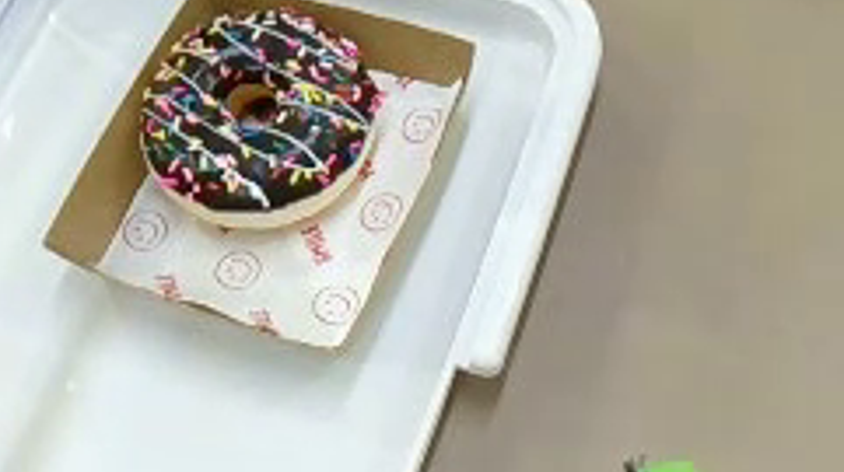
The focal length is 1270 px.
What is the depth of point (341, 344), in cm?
45.5
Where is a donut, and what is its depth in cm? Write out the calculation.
Location: (264, 96)
Opposite edges: (206, 219), (307, 19)
Apparent size = √((307 - 206)² + (219 - 19)²) = 224 px
True size ≈ 9.1 cm
Distance = focal length · true size / apparent size = 1270 · 9.1 / 224 = 51.6 cm
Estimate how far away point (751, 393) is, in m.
0.434
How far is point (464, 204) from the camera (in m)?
0.484
